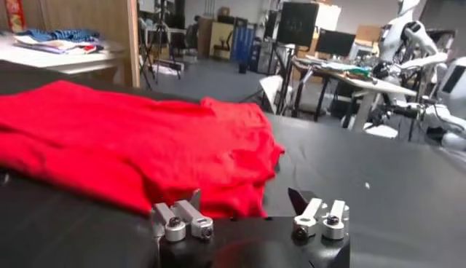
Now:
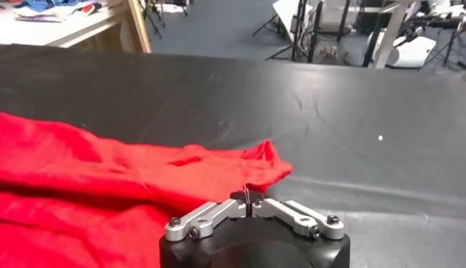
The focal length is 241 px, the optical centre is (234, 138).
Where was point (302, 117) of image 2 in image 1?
[289, 159]
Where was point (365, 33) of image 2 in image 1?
[338, 116]
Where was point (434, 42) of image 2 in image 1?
[396, 132]
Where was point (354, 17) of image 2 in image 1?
[329, 102]
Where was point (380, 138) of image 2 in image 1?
[366, 185]
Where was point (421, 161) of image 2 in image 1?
[409, 211]
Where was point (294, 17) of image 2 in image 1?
[278, 92]
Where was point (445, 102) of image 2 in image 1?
[421, 164]
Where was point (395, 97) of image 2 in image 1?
[376, 154]
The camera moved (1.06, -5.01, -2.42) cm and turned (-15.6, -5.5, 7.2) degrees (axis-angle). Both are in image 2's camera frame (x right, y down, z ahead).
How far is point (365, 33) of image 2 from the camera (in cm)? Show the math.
In image 1: (338, 116)
Lens distortion: small
Corrected for the turn = (338, 116) rotated by (15.6, 5.5, -7.2) degrees = (367, 27)
Parallax in y = 27 - 33 = -6 px, too small to triangulate
Depth by eye ≈ 314.6 cm
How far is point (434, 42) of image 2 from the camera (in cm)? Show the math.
In image 1: (396, 132)
Lens distortion: small
Corrected for the turn = (396, 132) rotated by (15.6, 5.5, -7.2) degrees = (437, 36)
Parallax in y = 36 - 42 = -6 px, too small to triangulate
Depth by eye ≈ 225.1 cm
